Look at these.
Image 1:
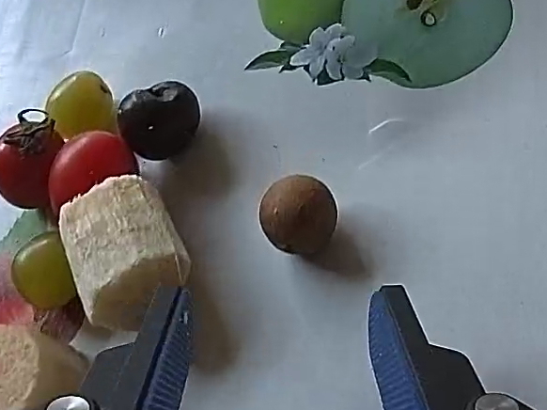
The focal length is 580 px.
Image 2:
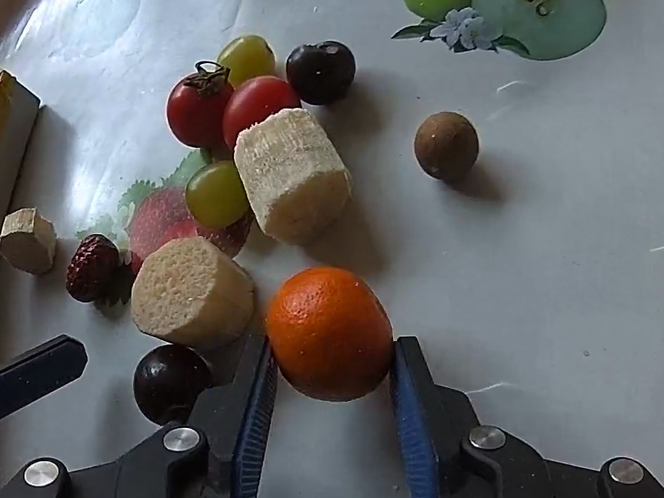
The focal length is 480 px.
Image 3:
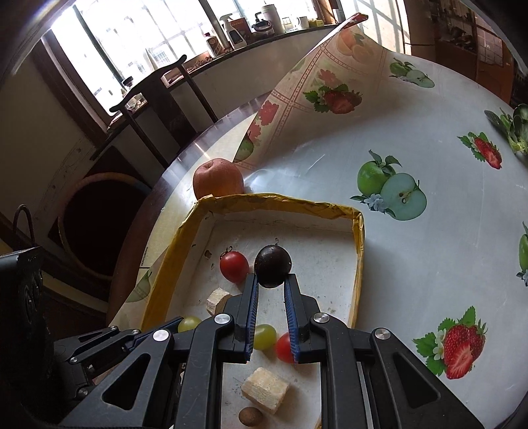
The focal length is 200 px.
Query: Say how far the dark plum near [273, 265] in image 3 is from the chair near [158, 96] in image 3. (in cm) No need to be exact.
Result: 107 centimeters
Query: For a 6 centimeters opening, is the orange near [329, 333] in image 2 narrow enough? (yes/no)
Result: yes
